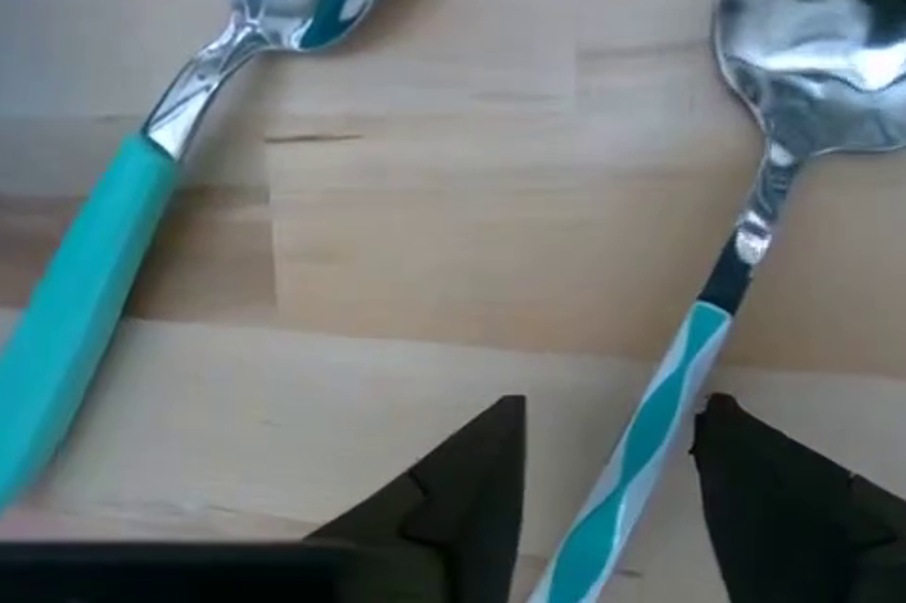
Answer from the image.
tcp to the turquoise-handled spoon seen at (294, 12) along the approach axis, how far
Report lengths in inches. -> 0.9 inches
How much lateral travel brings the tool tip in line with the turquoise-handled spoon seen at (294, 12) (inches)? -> 2.1 inches to the left
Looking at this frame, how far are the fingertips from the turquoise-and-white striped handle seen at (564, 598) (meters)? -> 0.030 meters
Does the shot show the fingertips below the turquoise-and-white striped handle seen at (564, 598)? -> no
